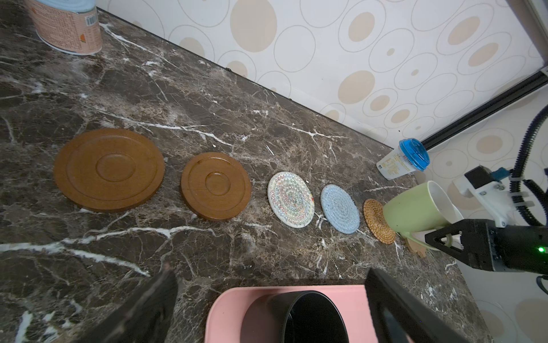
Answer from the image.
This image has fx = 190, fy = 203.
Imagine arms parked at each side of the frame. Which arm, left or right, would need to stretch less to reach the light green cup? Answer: right
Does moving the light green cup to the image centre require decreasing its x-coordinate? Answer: yes
